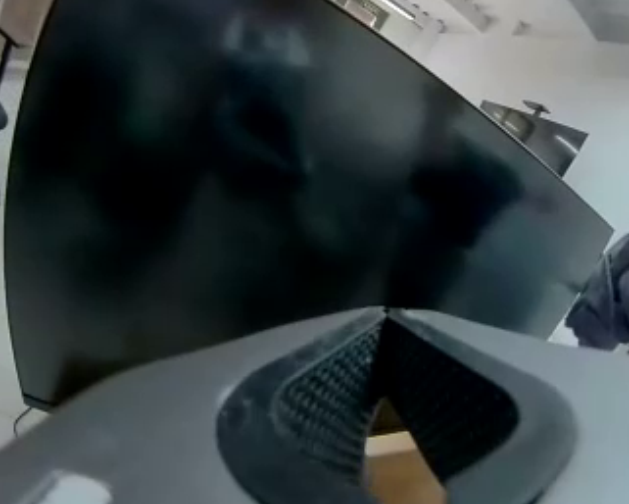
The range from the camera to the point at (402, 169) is 6.8 inches.
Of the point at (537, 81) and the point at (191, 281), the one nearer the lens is the point at (191, 281).
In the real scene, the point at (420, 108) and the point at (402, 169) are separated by 1.6 inches, point to point.
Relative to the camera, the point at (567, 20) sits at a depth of 63.7 inches.
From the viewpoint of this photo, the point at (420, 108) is 6.1 inches away.
